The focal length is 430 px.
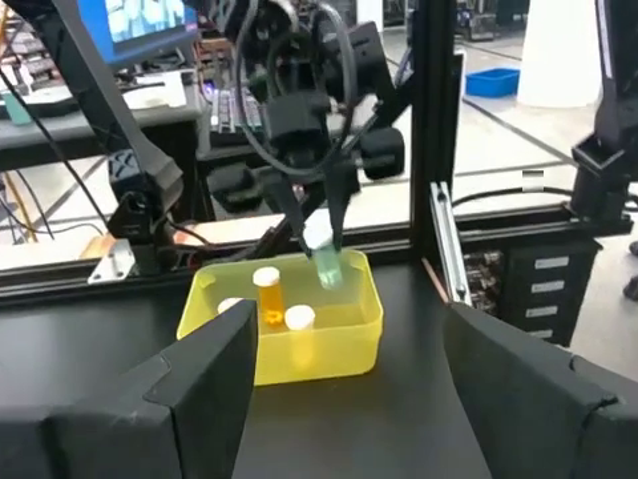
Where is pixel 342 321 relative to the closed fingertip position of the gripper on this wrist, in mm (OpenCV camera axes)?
(17, 69, 360)

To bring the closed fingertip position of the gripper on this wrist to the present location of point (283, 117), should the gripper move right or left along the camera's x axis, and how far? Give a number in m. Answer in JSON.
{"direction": "left", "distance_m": 0.039}

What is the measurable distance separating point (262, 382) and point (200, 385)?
35.4 centimetres

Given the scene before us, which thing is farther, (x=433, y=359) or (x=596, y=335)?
(x=596, y=335)

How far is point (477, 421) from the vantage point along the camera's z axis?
88mm

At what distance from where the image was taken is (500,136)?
324.1 centimetres

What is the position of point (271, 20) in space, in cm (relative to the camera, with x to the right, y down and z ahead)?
(-4.4, -20.3, 39.8)

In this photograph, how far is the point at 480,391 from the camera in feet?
0.286

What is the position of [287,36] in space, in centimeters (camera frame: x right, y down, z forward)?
(-2.9, -18.8, 39.9)

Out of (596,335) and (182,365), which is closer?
(182,365)

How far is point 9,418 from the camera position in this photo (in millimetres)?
34

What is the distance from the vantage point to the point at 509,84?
13.062ft

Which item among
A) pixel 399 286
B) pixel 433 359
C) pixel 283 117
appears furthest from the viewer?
pixel 399 286

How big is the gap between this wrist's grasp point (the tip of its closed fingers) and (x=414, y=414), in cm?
29.1

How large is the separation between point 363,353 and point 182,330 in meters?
0.164

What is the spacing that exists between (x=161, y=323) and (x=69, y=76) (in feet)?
0.943

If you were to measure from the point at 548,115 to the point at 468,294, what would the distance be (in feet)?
12.131

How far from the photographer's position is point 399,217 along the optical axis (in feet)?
2.193

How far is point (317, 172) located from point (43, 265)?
0.446m

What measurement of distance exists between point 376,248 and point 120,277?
13.21 inches

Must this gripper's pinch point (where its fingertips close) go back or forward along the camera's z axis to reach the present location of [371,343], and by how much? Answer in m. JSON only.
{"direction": "forward", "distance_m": 0.274}

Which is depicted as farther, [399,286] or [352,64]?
[399,286]

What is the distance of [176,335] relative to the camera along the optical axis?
0.471m

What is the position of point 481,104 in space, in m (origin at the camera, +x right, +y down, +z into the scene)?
(1.501, -1.243, 3.982)

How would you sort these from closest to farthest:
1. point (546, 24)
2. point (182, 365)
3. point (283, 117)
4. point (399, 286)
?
point (182, 365) → point (283, 117) → point (399, 286) → point (546, 24)

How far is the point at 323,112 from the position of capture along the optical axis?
37.3 centimetres

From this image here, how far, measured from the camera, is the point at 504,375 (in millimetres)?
78
